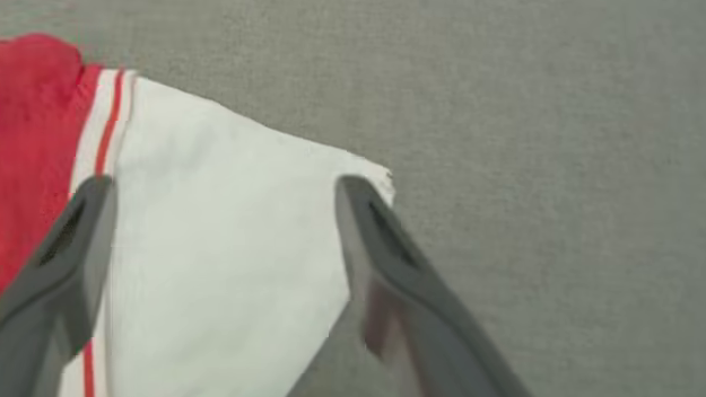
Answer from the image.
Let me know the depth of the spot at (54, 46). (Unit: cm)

21.5 centimeters from the camera.

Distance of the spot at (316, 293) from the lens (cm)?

21.2 centimeters or so.

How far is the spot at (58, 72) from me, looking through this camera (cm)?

Somewhere near 21.2 centimeters.

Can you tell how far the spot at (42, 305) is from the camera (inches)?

Approximately 2.8 inches.

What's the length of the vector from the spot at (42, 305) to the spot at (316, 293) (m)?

Around 0.145 meters, point to point.

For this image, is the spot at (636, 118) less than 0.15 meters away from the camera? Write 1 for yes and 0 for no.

0

